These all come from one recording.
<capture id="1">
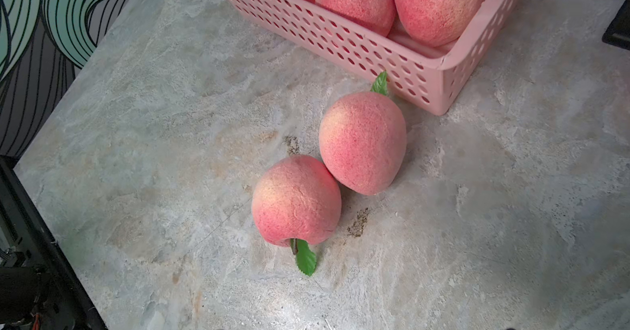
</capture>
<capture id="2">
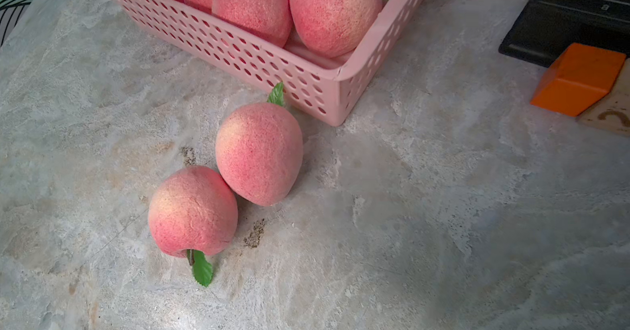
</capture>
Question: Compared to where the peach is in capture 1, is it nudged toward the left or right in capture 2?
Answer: left

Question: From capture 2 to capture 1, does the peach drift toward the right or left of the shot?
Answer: right

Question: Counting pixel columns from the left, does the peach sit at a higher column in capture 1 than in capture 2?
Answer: yes

